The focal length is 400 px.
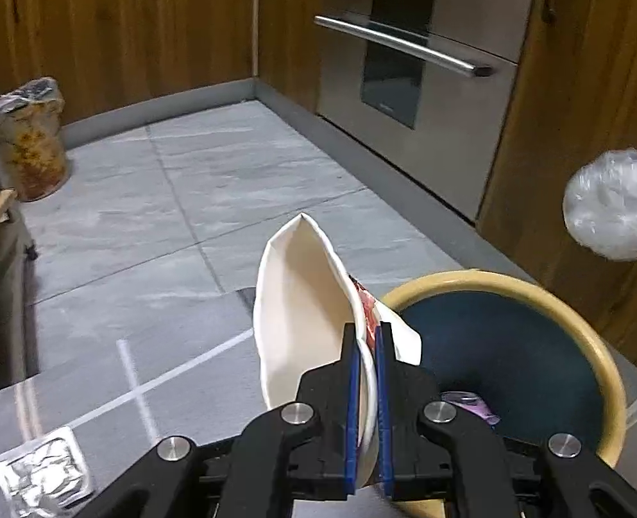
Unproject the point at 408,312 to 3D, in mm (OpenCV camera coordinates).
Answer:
(85, 52, 370)

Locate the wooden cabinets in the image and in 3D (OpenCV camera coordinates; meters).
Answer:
[113,13], at (-0.688, -0.763, 0.962)

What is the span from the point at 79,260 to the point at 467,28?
35.40 inches

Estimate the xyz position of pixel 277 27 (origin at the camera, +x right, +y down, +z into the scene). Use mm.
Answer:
(-150, -733, 1108)

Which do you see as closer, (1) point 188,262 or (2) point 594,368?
(2) point 594,368

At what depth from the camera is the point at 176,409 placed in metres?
0.306

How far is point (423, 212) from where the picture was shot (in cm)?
82.5

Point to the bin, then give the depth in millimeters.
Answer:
[607,366], 287 millimeters

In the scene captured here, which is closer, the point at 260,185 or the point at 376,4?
the point at 376,4

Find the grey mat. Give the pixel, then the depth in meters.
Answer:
(177, 398), 0.313 meters

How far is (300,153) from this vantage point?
3.697ft

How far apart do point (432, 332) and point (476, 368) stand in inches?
3.77

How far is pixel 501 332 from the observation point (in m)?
0.400

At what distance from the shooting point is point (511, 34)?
0.474 metres

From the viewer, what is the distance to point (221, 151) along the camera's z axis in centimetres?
113.1

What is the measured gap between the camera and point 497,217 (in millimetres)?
641

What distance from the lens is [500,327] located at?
398 millimetres

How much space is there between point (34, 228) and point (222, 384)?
880mm

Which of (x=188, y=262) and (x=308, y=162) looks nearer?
(x=188, y=262)

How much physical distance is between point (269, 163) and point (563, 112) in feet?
2.600
